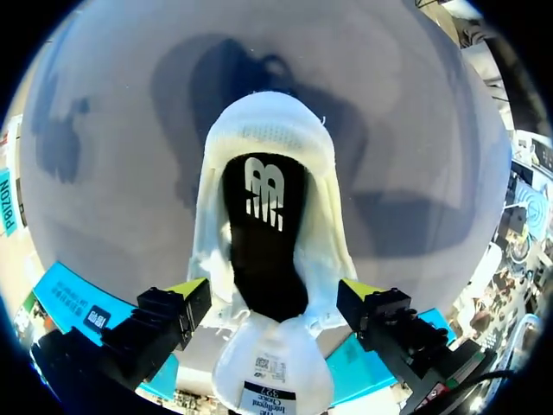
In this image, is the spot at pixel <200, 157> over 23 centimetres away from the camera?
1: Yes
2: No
2
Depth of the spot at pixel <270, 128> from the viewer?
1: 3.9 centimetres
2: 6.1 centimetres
2
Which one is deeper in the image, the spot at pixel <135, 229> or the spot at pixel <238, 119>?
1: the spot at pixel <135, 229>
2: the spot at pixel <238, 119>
1
